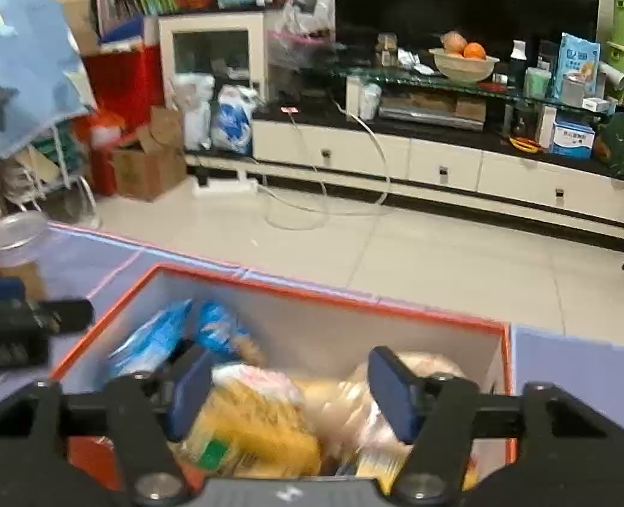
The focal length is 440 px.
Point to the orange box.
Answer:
(507, 388)

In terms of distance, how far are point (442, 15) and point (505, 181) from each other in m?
0.657

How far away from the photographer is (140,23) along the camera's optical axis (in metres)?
1.637

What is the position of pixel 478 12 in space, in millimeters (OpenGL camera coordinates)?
(611, 869, -1381)

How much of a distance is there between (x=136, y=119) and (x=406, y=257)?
125.1cm

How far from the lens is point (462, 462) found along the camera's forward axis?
0.064 metres

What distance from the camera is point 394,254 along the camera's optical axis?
1.318 metres

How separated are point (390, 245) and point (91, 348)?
1.143 m

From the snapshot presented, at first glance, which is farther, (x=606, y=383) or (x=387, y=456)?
(x=606, y=383)

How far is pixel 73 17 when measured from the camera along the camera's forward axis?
73.16 inches

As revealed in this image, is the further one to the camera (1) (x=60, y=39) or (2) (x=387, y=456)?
(1) (x=60, y=39)

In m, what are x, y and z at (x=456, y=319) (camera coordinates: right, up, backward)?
(0.105, -0.048, -0.312)

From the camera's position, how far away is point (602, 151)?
47.95 inches

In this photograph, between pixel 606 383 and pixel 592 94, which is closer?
pixel 606 383

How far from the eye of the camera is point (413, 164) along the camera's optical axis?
57.13 inches

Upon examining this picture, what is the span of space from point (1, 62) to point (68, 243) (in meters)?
1.000

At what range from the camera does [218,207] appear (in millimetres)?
1545

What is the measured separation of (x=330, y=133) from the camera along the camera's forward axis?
149.9 cm
